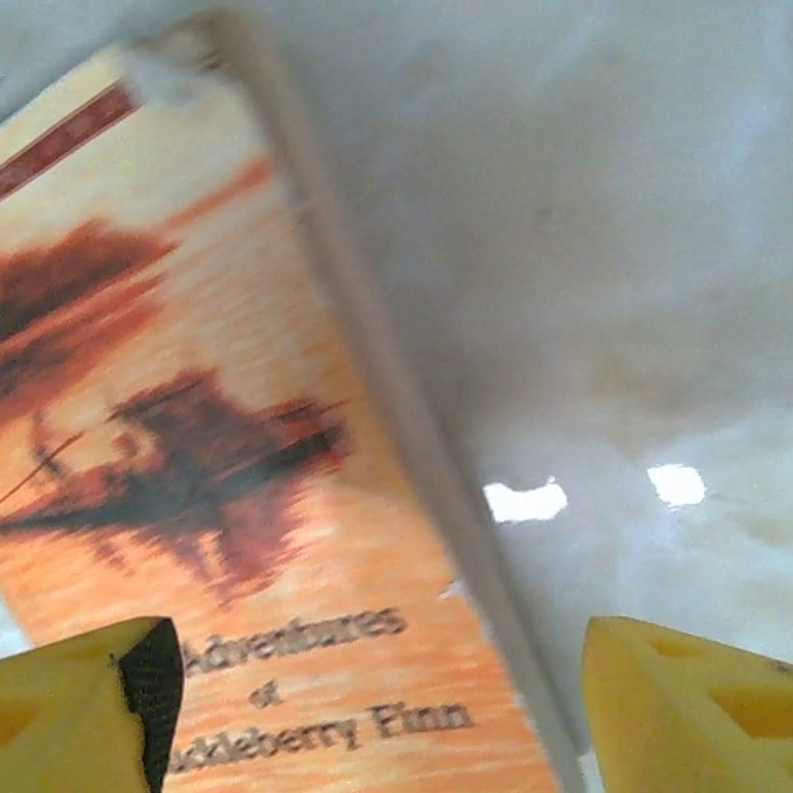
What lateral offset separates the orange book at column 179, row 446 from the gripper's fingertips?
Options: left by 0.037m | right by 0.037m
left by 0.037m
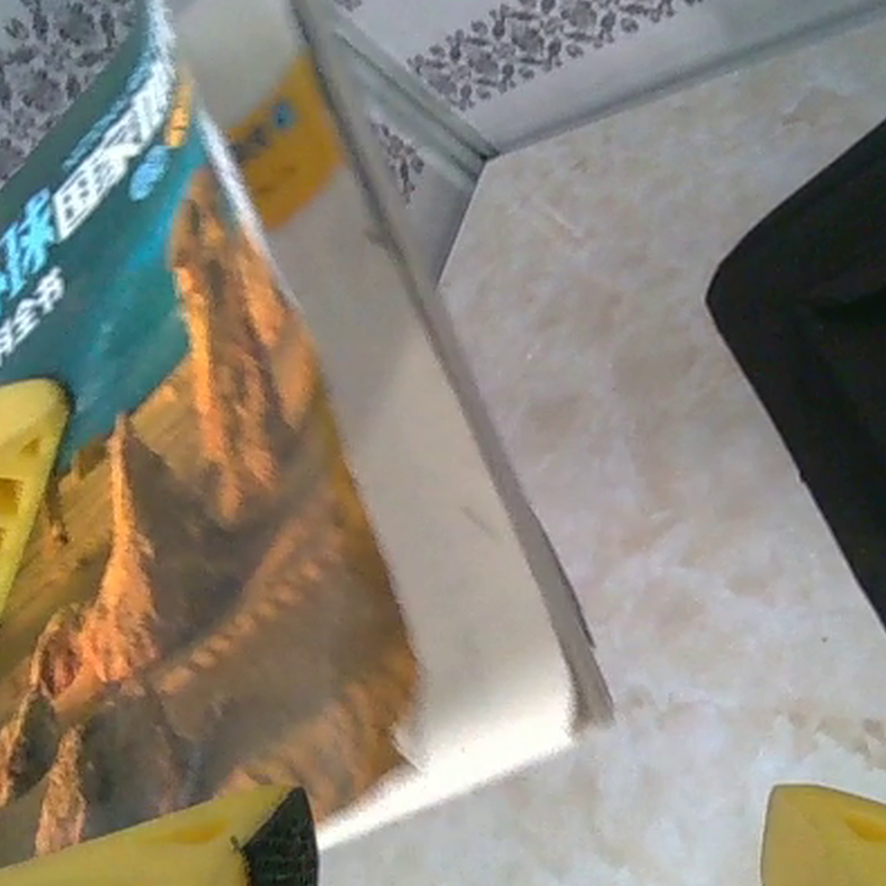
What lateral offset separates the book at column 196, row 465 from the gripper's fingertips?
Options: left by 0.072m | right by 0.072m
left by 0.072m
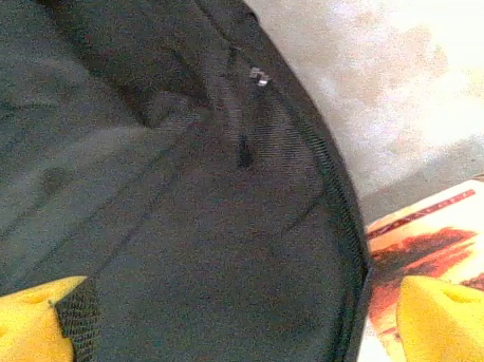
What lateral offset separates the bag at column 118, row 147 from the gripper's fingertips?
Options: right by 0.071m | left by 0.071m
left by 0.071m
